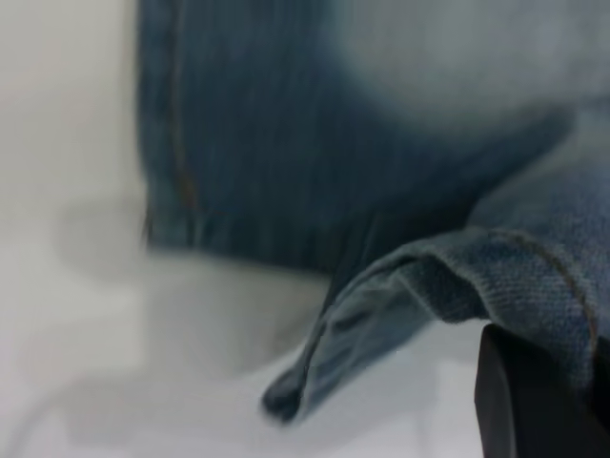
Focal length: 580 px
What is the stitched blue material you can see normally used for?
Denim like this is normally used for making clothes such as jeans.

Can you tell how far the spot at 28,429 is from the camera? A rough figure will do.
It's 20 centimetres away.

How far back from the lens is the spot at 556,355? A rough figure will do.
Estimated at 11 centimetres.

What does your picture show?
It shows a blurry close-up of blue denim cloth, partly folded, on a whitish surface.

how far away is the tabletop at 76,334 from the camera in this shot
A rough figure will do.
The tabletop at 76,334 sits about 21 centimetres away.

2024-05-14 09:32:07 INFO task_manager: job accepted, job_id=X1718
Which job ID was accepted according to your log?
The accepted job ID was X1718.

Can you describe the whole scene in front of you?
Blue denim fabric with stitched edges lies over a plain, pale surface, and part of it is folded or raised towards the right. A dark object pokes in at the lower right corner. The view is close up and rather blurry.

